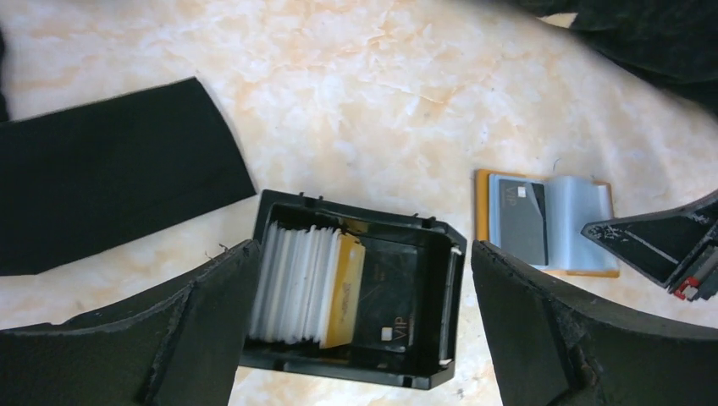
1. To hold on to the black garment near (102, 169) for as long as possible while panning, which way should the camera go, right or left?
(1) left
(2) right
(1) left
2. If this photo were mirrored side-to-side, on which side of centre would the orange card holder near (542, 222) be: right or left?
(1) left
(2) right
(1) left
